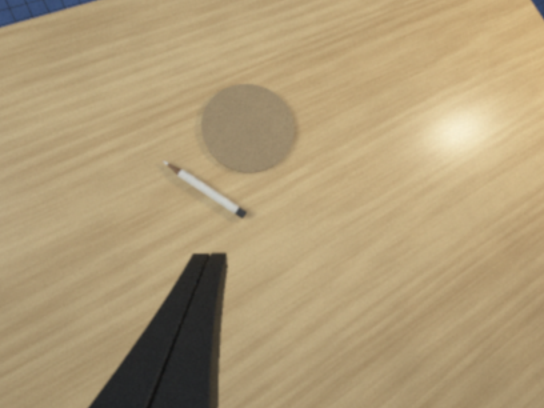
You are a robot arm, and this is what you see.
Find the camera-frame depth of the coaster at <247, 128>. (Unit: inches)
Estimated at 13.8 inches.

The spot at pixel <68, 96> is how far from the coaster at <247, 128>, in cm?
I get 17.9 centimeters.

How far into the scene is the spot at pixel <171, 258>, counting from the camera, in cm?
Roughly 33.2 centimeters from the viewpoint.

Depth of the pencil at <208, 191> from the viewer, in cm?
Depth: 33.5 centimeters.

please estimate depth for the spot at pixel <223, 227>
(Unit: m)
Depth: 0.342 meters.

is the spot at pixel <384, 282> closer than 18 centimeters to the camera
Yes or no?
no

